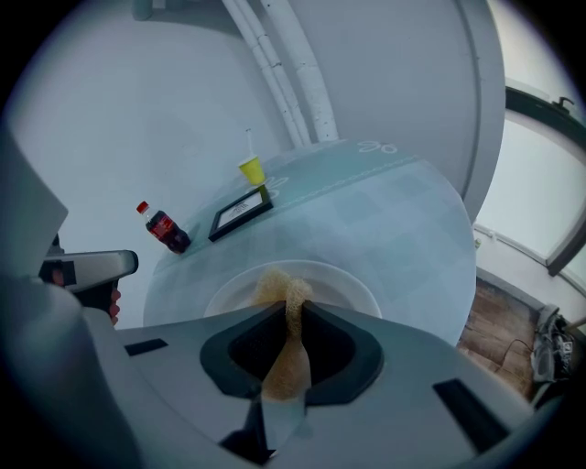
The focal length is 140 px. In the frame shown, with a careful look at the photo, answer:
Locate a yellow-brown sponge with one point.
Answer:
[294,357]

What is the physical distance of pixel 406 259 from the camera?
0.11 metres

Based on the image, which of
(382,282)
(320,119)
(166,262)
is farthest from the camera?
(320,119)

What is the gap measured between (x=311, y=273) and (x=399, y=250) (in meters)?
0.09

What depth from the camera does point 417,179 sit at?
0.562ft

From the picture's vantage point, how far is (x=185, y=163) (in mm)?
550

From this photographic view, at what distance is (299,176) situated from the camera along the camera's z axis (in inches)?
12.80

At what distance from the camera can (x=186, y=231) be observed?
0.40 meters

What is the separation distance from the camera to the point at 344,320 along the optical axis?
0.227ft

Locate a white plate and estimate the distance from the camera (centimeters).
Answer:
(352,291), 10.3 centimeters

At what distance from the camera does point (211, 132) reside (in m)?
0.57

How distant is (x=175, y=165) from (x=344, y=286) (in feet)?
2.78

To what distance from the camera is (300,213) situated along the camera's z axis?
222 millimetres

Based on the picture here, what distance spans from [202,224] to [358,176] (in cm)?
42.1

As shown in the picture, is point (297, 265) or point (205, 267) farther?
point (205, 267)

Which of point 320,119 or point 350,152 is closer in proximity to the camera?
point 350,152

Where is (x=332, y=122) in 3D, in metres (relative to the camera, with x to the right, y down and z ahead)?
(0.150, -0.430, 0.436)

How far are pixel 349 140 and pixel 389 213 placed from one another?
39.2cm

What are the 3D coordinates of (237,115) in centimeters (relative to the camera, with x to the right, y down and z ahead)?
(-31.8, -67.1, 61.1)
